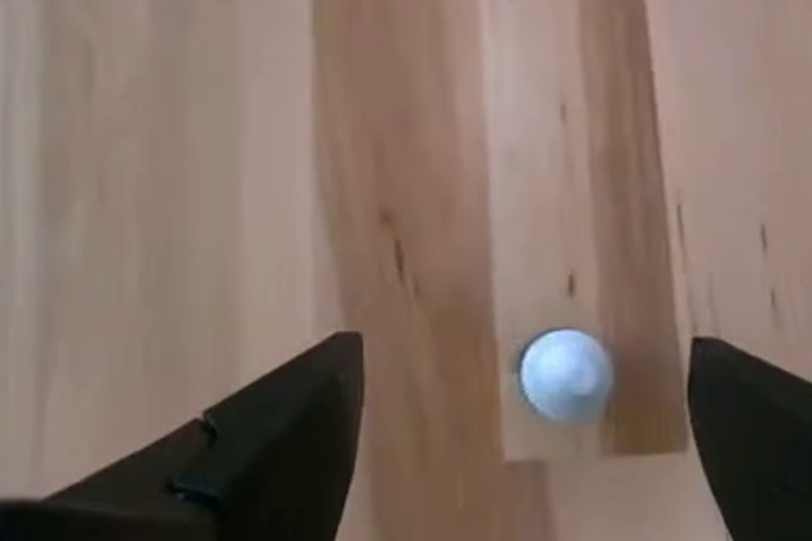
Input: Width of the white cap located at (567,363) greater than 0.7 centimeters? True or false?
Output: True
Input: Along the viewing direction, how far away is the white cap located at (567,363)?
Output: The white cap located at (567,363) sits about 13 centimeters away.
